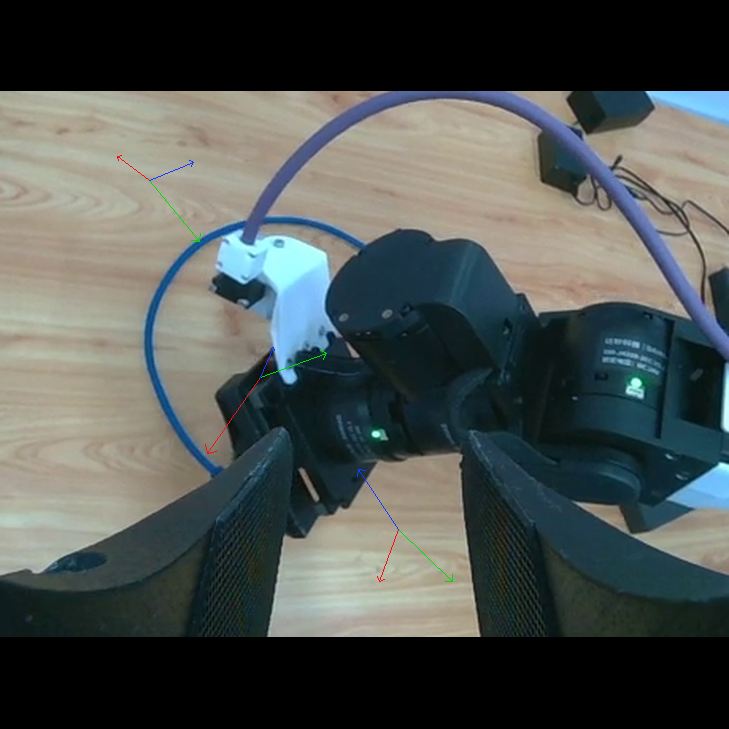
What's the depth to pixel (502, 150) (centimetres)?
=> 71.1 cm
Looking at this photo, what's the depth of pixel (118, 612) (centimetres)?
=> 5.3 cm
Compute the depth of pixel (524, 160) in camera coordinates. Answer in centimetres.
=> 72.0 cm
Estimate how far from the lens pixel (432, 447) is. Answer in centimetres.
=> 30.5 cm
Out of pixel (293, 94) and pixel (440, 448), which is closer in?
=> pixel (440, 448)
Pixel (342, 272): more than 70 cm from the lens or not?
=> no
